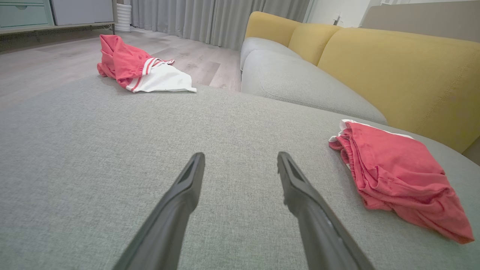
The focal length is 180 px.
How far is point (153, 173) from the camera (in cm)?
19.7
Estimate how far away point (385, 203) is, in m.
0.211
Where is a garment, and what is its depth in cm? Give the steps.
Pixel: (142, 73)
Endpoints: (102, 54), (185, 90)
Apparent size = √((185 − 102)² + (90 − 54)²) = 90 px
Physical size ≈ 17.0 cm
Depth = focal length × physical size ÷ apparent size = 180 × 17.0 ÷ 90 = 34.0 cm
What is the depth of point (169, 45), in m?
2.540
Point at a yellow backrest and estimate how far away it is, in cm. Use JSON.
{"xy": [412, 71], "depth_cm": 70.3}
